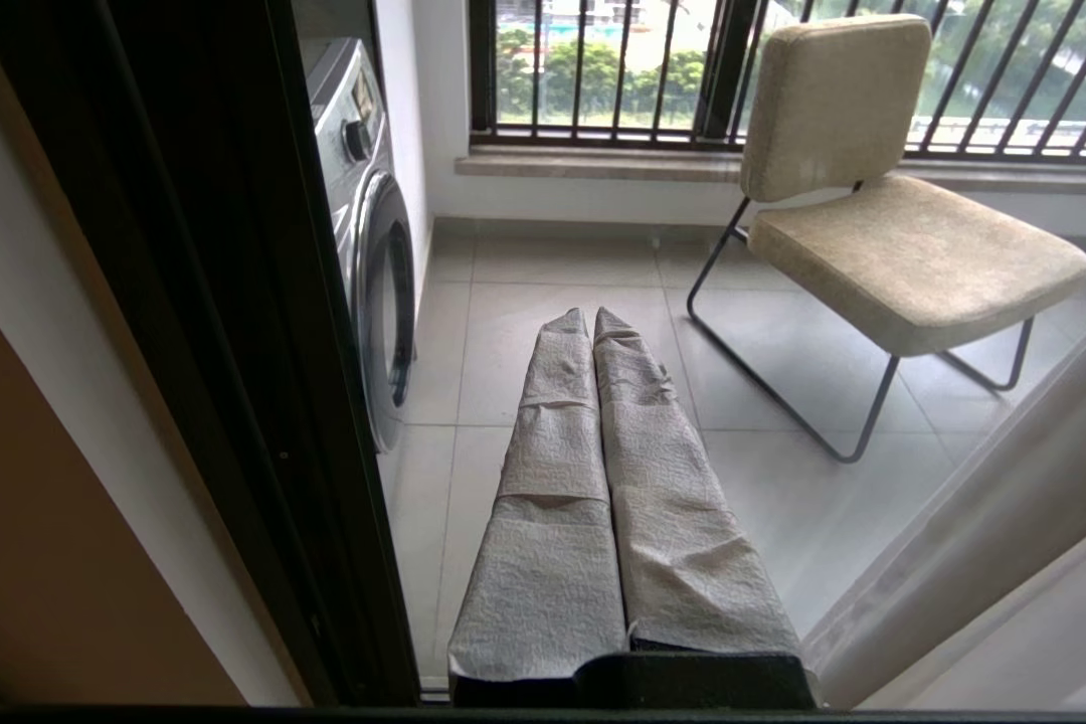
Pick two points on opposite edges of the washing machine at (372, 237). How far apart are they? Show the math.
Real size ≈ 61.6 cm
Edge pixels: (335, 40), (405, 404)
Size in the image = √((405 − 335)² + (404 − 40)²) = 371 px
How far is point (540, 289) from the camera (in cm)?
192.6
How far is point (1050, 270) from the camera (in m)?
1.40
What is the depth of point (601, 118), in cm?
196.6
